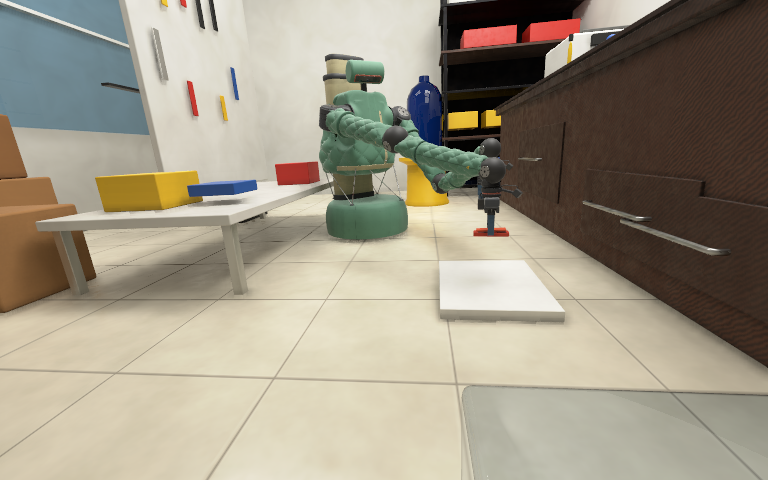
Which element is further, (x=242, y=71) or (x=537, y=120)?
(x=242, y=71)

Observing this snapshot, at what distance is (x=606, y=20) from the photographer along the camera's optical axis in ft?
9.056

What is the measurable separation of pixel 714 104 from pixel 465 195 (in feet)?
9.148

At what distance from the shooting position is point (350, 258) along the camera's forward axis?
161.2 centimetres

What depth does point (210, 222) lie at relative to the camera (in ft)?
3.757

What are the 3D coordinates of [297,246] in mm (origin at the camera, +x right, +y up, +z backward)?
(-507, -38, -1892)

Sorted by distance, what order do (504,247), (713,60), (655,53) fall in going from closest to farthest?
(713,60) < (655,53) < (504,247)

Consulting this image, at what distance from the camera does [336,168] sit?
197.8 centimetres

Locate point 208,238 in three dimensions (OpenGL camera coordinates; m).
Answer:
(-1.215, 0.010, -2.233)

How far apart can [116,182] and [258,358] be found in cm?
107.5

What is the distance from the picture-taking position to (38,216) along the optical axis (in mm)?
1310

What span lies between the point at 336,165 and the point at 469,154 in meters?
1.038

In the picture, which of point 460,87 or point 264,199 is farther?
point 460,87

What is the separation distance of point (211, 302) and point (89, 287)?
700 mm

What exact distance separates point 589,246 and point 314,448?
1.387 m

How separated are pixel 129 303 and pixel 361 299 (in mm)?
893

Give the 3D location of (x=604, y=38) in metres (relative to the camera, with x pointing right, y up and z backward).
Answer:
(1.257, 1.149, -1.840)

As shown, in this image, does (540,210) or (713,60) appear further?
(540,210)

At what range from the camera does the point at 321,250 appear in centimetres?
178.1

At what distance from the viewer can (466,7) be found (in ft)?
10.256

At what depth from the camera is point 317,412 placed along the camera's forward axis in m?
0.648

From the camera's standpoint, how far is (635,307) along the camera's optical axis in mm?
980

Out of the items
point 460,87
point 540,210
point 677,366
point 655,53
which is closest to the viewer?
point 677,366
